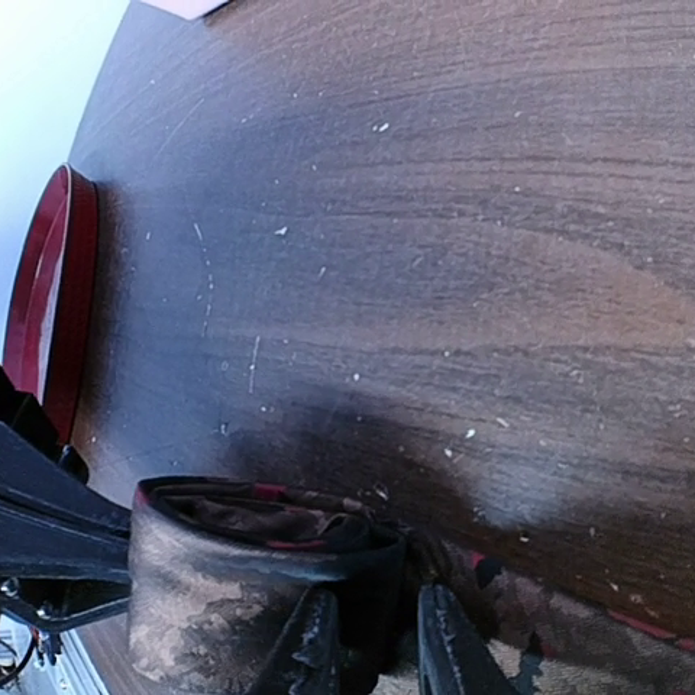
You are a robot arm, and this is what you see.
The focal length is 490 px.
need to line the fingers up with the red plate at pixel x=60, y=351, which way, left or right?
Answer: left
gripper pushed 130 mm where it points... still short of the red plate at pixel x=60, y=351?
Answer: yes
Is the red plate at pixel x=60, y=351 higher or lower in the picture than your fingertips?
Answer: higher
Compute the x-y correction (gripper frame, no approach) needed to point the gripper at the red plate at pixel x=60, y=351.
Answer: 200 mm to the left and 25 mm down
